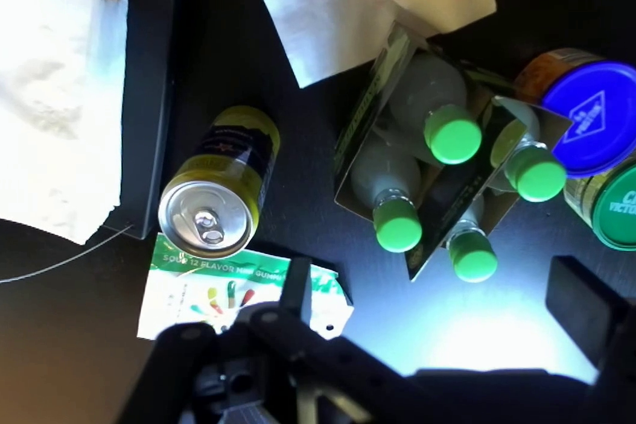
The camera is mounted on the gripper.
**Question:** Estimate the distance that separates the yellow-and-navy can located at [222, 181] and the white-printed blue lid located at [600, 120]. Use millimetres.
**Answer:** 269 mm.

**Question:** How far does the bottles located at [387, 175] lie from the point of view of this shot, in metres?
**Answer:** 0.281 m.

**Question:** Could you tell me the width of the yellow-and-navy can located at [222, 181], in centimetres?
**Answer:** 5.2 cm.

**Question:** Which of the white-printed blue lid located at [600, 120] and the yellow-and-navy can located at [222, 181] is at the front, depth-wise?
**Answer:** The yellow-and-navy can.

